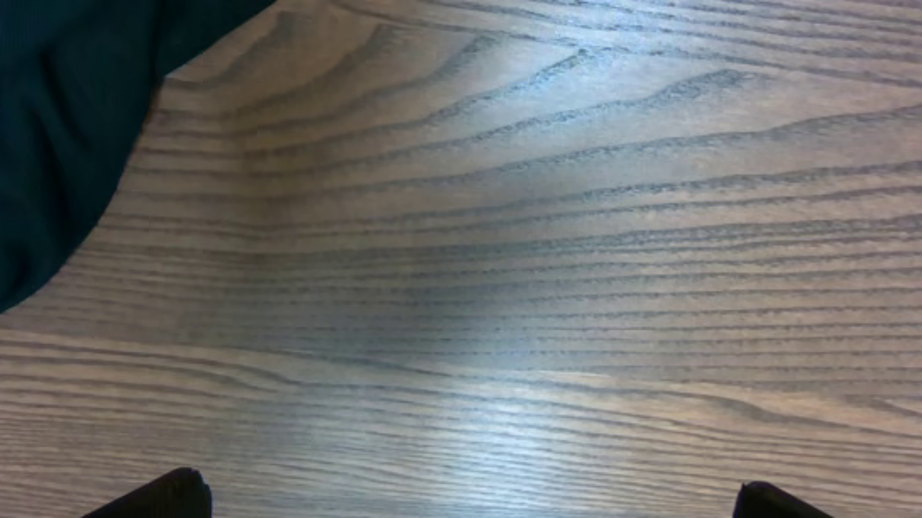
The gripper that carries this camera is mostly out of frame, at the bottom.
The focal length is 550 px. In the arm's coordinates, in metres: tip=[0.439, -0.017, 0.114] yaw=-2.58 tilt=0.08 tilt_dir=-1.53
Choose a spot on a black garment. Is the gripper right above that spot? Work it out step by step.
Black garment: at (51, 66)
Going straight down, the gripper lands at: (461, 274)
Gap right in the picture ≈ -0.118 m
Gap up in the picture ≈ 0.070 m
Picture right, in the arm's axes = (cos(yaw), sin(yaw)) = (cos(-2.58), sin(-2.58)) = (-0.846, -0.533)
Picture up, in the arm's axes = (-sin(yaw), cos(yaw)) = (0.533, -0.846)
Move = gap right · picture right + gap up · picture up = -0.118 · (-0.846, -0.533) + 0.070 · (0.533, -0.846) = (0.137, 0.004) m
New position = tip + move = (0.439, -0.017) + (0.137, 0.004) = (0.576, -0.013) m
Length of the move = √(0.137² + 0.004²) = 0.137 m
Lined up (within 0.02 m)? 0.137 ≥ 0.02, so no
